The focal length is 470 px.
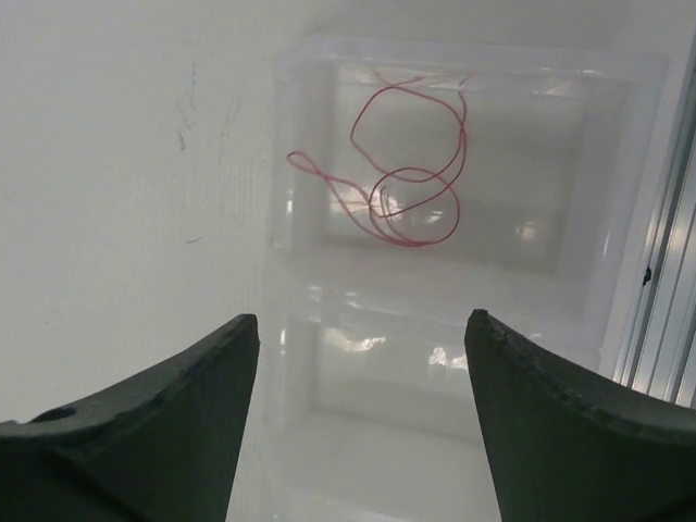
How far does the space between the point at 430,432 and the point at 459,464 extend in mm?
28

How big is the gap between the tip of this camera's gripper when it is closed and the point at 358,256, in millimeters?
151

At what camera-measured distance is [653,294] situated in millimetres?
276

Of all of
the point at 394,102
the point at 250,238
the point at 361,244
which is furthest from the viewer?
the point at 250,238

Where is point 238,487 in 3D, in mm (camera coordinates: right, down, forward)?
(-88, 183, 377)

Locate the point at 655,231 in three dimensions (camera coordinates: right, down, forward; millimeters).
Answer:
(181, -18, 267)

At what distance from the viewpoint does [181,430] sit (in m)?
0.09

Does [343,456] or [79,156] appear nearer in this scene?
[343,456]

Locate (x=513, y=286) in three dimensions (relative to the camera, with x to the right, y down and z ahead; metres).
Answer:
(0.100, 0.015, 0.279)

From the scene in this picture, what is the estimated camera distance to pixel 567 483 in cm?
7.4

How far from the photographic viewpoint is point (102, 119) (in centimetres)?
33.1

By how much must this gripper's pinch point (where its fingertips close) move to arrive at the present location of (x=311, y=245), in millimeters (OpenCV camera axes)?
(-27, -29, 156)

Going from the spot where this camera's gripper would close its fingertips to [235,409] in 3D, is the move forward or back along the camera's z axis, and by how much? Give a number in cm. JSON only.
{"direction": "back", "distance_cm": 2.7}

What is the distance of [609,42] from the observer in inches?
9.38

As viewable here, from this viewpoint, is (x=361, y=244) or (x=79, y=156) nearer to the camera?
(x=361, y=244)

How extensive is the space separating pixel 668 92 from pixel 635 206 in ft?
0.20

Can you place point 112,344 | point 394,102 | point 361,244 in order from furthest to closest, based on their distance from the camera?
point 112,344, point 361,244, point 394,102

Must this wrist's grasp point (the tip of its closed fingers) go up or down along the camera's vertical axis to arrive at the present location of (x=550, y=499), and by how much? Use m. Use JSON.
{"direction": "down", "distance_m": 0.024}

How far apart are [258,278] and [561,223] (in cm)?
19.8

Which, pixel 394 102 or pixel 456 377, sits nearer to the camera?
pixel 394 102

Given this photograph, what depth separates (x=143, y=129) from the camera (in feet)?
1.06

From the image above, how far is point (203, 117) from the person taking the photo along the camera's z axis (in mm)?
310

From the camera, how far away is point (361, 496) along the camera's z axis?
0.904 feet

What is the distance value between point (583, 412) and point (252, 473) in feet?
1.15

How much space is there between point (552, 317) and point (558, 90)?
12.9cm

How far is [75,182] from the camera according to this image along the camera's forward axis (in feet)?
1.15

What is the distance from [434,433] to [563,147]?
199 mm
